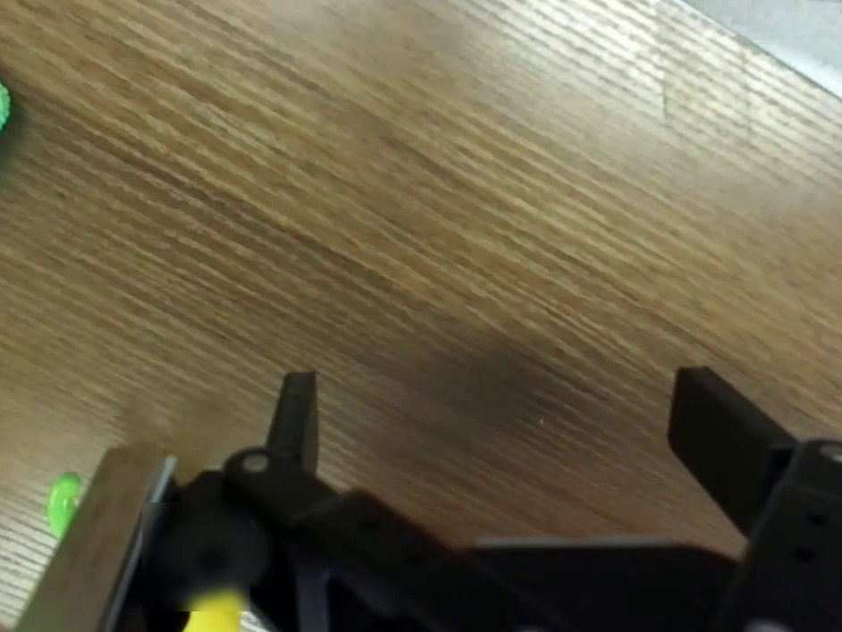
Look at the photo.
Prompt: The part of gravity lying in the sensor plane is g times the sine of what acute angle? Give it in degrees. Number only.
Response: 15

